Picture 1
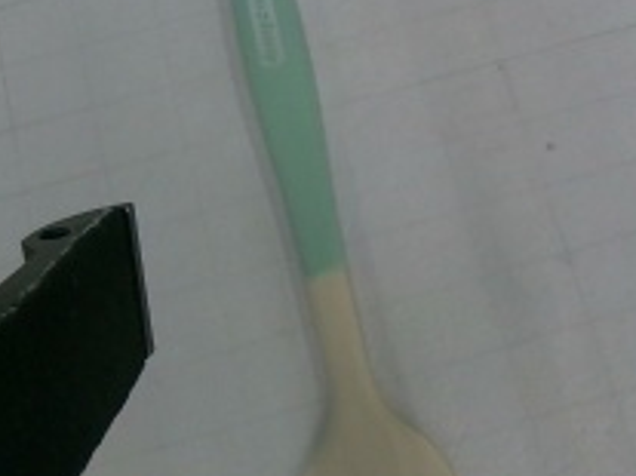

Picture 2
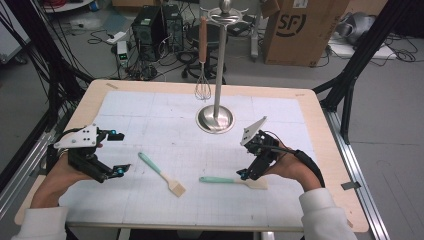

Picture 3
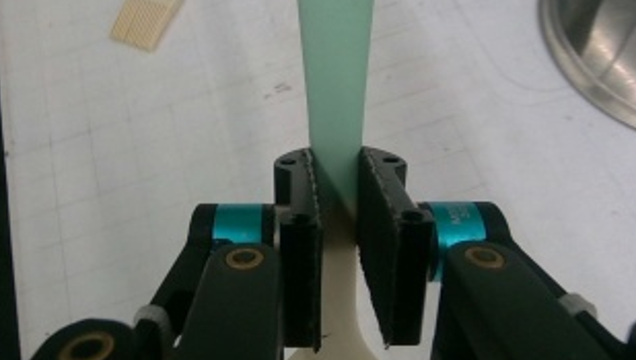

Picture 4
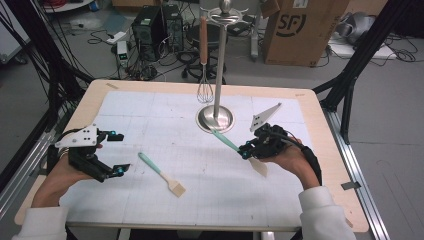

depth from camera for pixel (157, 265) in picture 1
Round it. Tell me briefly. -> About 0.19 m.
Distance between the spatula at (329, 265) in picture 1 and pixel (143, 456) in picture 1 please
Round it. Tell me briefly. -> About 0.07 m, straight-line.
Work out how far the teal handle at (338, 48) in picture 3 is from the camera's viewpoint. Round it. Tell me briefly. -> 0.09 m, roughly.
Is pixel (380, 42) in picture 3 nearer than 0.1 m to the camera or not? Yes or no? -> no
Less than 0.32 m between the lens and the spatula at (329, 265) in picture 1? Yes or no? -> yes
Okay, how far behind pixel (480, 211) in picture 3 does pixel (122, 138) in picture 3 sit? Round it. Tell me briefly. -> Around 0.16 m deeper.
